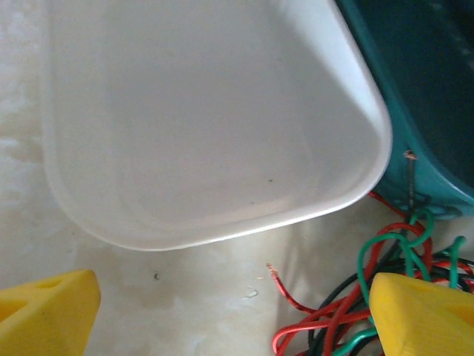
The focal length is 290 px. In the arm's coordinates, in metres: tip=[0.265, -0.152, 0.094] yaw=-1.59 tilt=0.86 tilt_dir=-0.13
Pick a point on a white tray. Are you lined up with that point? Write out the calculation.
White tray: at (208, 111)
Going straight down, the gripper lands at: (215, 293)
Error right in the image ≈ -0.009 m
Error up in the image ≈ 0.124 m
Image right, in the arm's axes = (cos(yaw), sin(yaw)) = (cos(-1.59), sin(-1.59)) = (-0.019, -1.000)
Image up, in the arm's axes = (-sin(yaw), cos(yaw)) = (1.000, -0.019)
Move = error right × image right + error up × image up = -0.009 × (-0.019, -1.000) + 0.124 × (1.000, -0.019) = (0.124, 0.007) m
Goal = tip + move = (0.265, -0.152) + (0.124, 0.007) = (0.389, -0.145) m
Length of the move = √(0.124² + 0.007²) = 0.124 m
Lined up (within 0.02 m)? 0.124 ≥ 0.02, so no
